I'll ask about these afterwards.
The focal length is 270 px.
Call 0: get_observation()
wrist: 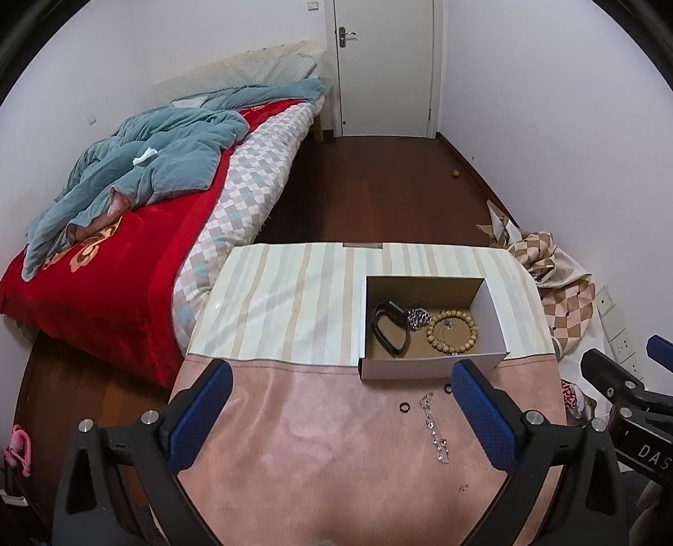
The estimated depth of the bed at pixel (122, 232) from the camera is 51.1 cm.
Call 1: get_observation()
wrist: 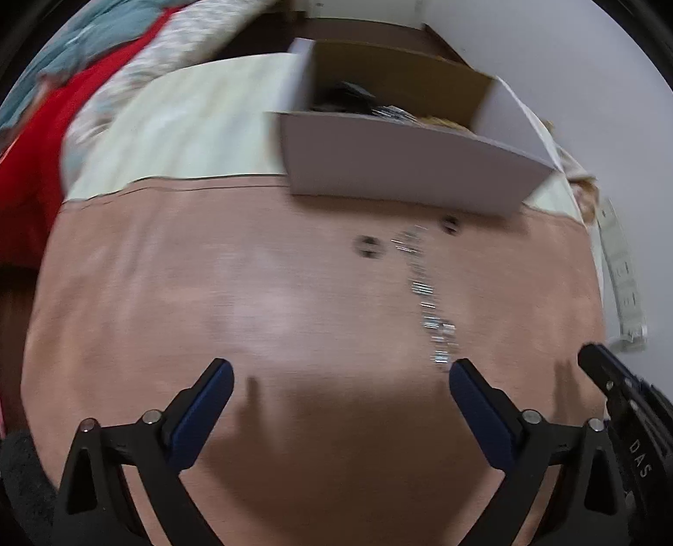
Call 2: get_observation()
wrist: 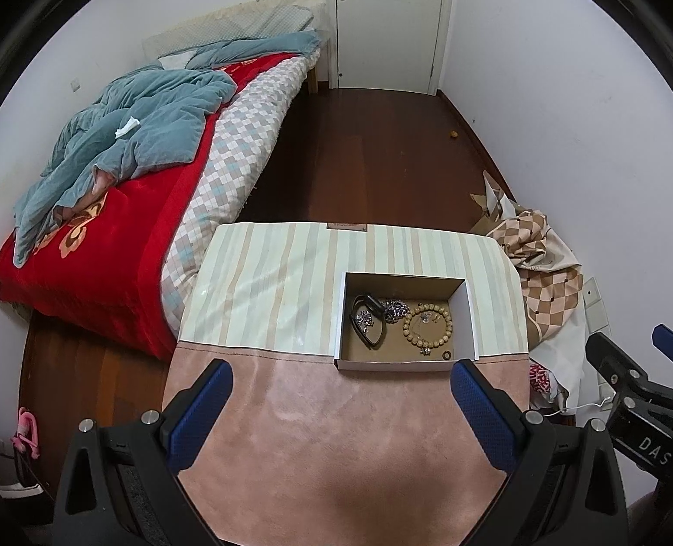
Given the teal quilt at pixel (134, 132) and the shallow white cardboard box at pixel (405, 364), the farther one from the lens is the teal quilt.
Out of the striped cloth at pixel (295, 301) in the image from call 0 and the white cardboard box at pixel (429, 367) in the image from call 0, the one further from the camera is the striped cloth.
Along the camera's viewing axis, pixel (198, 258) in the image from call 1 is 15.4 cm out.
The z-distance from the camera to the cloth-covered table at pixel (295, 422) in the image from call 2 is 31.6 cm.
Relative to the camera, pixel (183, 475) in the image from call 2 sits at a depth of 25.9 cm.
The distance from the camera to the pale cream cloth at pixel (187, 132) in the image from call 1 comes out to 19.5 cm.
